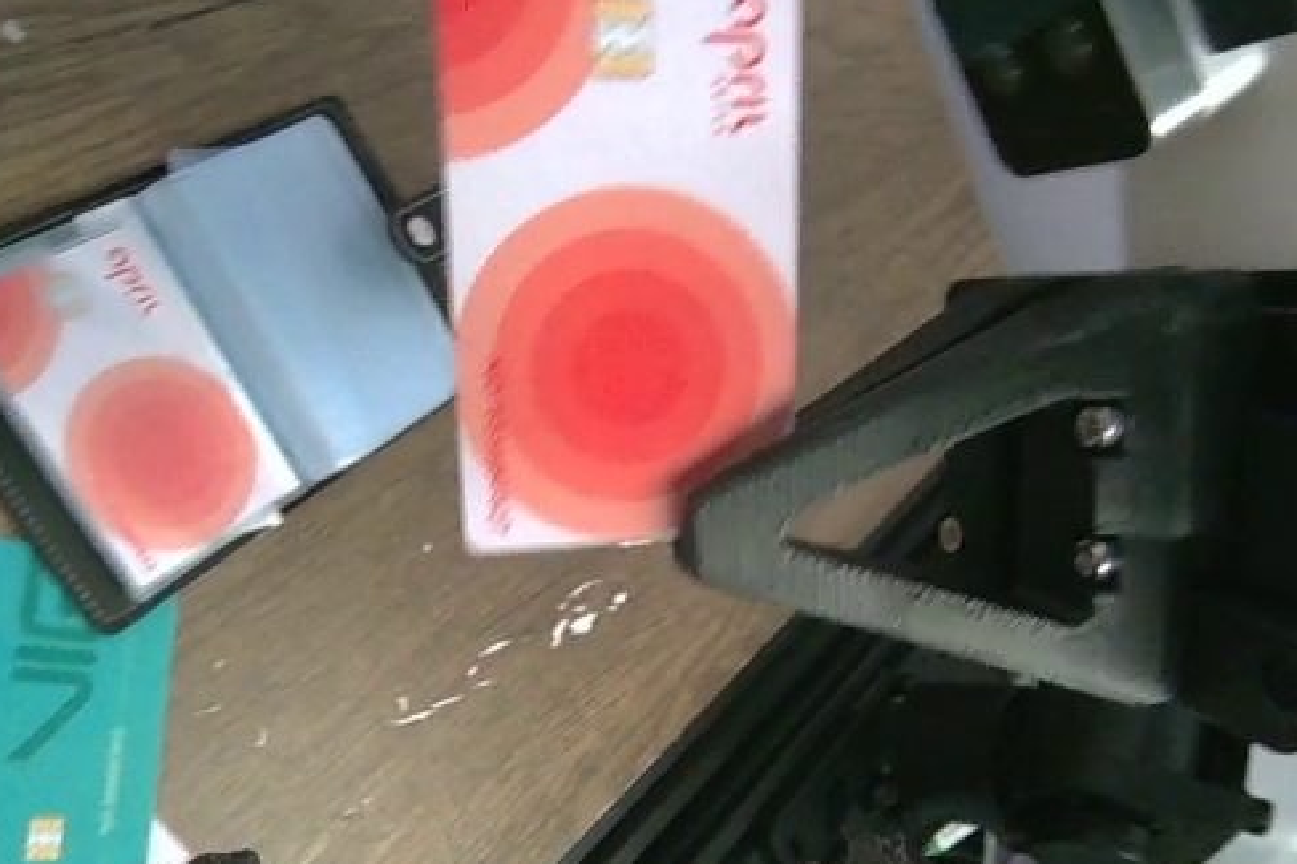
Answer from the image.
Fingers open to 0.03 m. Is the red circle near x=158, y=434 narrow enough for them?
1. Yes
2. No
2
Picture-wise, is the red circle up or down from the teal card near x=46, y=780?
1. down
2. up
2
